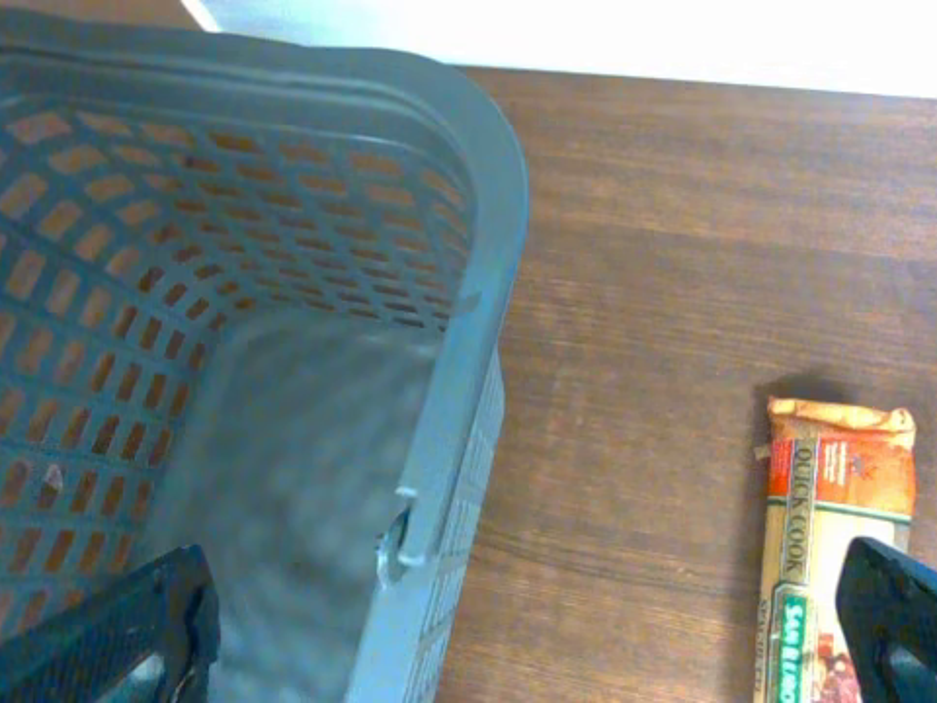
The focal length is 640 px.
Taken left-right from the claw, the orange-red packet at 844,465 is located 201 millimeters to the right.
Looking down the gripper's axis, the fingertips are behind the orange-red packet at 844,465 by 262 millimeters.
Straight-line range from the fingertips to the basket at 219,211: 339 millimeters.
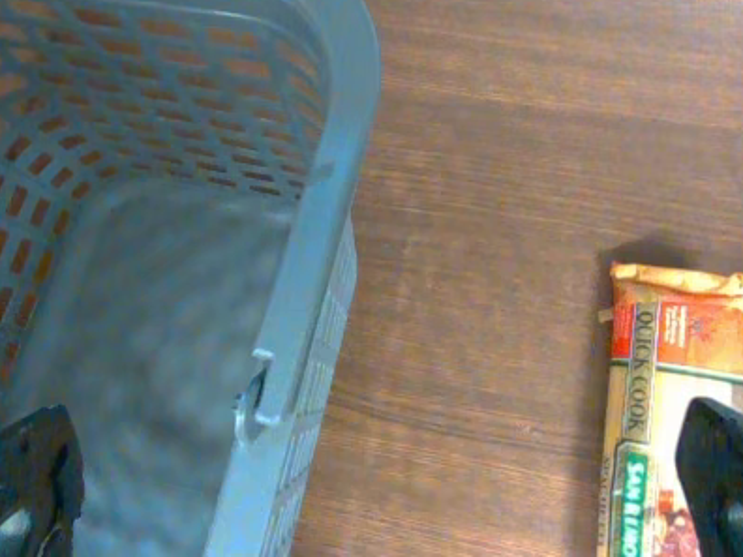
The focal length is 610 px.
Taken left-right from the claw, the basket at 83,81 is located 176 millimeters to the left.
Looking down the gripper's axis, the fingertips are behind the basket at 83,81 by 285 millimeters.
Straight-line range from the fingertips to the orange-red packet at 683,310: 376 millimeters.
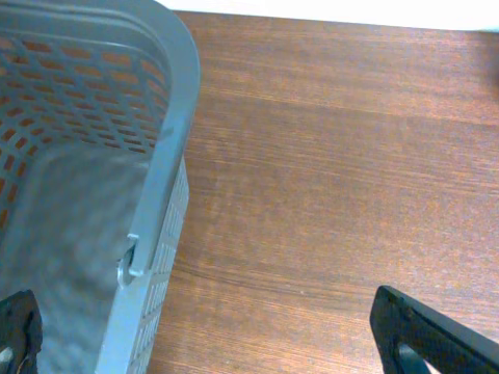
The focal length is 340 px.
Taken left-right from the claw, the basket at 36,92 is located 181 millimeters to the left.
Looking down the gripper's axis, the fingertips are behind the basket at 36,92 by 293 millimeters.
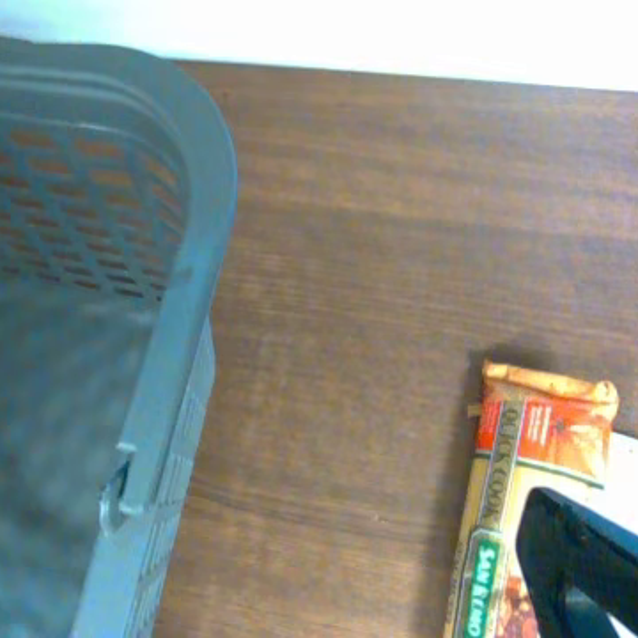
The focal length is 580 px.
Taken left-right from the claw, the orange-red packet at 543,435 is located 211 millimeters to the right.
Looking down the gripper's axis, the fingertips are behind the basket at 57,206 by 270 millimeters.
